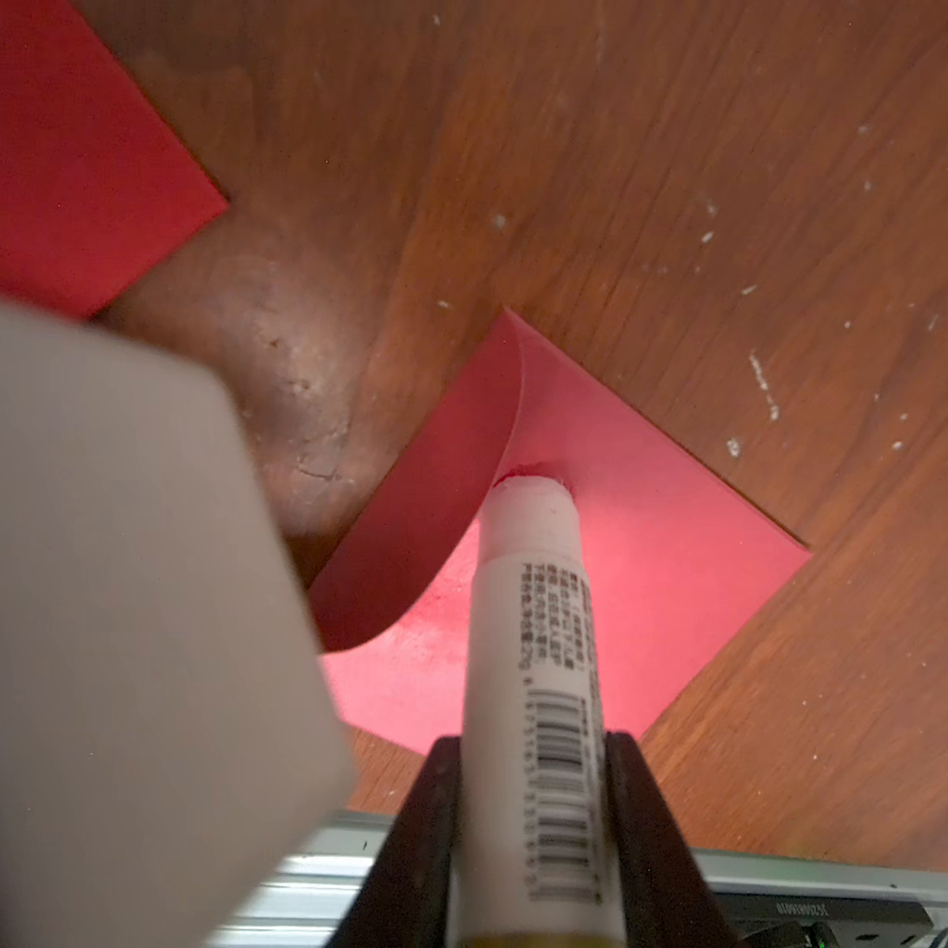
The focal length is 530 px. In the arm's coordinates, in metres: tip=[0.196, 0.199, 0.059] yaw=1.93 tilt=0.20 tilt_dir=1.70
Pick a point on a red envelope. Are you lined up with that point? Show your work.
Red envelope: at (0, 166)
Spot straight below the gripper: (506, 572)
Offset right in the picture ≈ -0.077 m
Offset up in the picture ≈ 0.088 m
Picture right, in the arm's axes = (cos(yaw), sin(yaw)) = (cos(1.93), sin(1.93)) = (-0.352, 0.936)
Picture up, in the arm's axes = (-sin(yaw), cos(yaw)) = (-0.936, -0.352)
Move = offset right × picture right + offset up × picture up = -0.077 × (-0.352, 0.936) + 0.088 × (-0.936, -0.352) = (-0.055, -0.103) m
Goal = tip + move = (0.196, 0.199) + (-0.055, -0.103) = (0.141, 0.096) m
Distance to move = √((-0.055)² + (-0.103)²) = 0.117 m
Lined up (within 0.02 m)? 0.117 ≥ 0.02, so no
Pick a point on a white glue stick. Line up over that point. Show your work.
White glue stick: at (537, 860)
Spot straight below the gripper: (506, 572)
Offset right in the picture ≈ -0.006 m (measured parallel to the ground, though from here the point appears right of the landing spot)
Offset up in the picture ≈ 0.019 m (measured parallel to the ground, though from here the point appears below the landing spot)
Picture right, in the arm's axes = (cos(yaw), sin(yaw)) = (cos(1.93), sin(1.93)) = (-0.352, 0.936)
Picture up, in the arm's axes = (-sin(yaw), cos(yaw)) = (-0.936, -0.352)
Move = offset right × picture right + offset up × picture up = -0.006 × (-0.352, 0.936) + 0.019 × (-0.936, -0.352) = (-0.016, -0.012) m
Goal = tip + move = (0.196, 0.199) + (-0.016, -0.012) = (0.180, 0.187) m
Distance to move = √((-0.016)² + (-0.012)²) = 0.02000 m
Lined up before moving (within 0.02 m)? 0.02000 ≥ 0.02, so no
